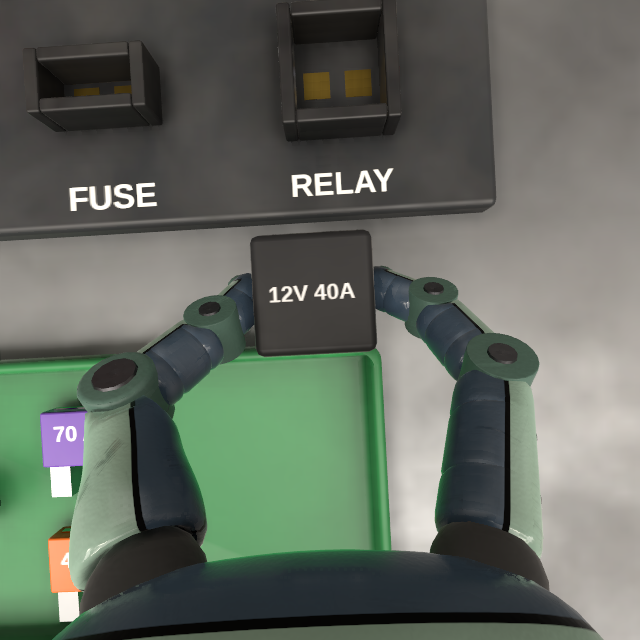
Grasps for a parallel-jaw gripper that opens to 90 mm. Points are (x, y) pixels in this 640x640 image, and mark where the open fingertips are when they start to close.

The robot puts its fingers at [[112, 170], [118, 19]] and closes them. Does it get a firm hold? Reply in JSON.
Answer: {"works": true}

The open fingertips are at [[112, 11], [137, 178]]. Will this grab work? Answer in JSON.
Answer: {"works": true}

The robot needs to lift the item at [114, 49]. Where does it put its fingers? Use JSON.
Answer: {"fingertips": [[99, 34], [105, 155]]}

